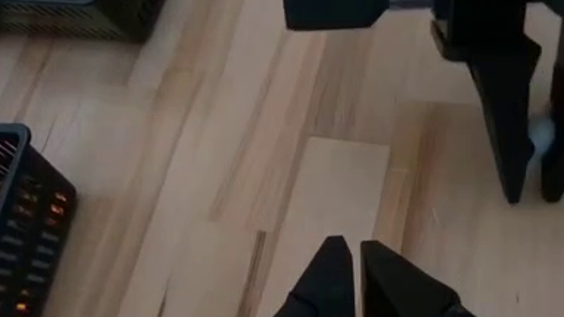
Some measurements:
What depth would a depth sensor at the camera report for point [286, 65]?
The image puts point [286, 65] at a depth of 26.0 cm.
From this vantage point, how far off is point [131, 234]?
From the viewpoint of this photo, point [131, 234] is 25.0 cm away.
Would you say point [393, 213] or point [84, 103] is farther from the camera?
Ranking point [393, 213] and point [84, 103] by depth, the farther comes out as point [84, 103].
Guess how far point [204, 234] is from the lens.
The camera sees point [204, 234] at a depth of 23.7 cm.
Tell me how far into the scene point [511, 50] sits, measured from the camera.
The depth of point [511, 50] is 14.5 cm.
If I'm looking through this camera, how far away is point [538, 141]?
The distance from the camera to point [538, 141] is 17.6 cm.
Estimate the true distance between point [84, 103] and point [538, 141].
A straight line from point [84, 103] to point [538, 141] would be 24.9 cm long.
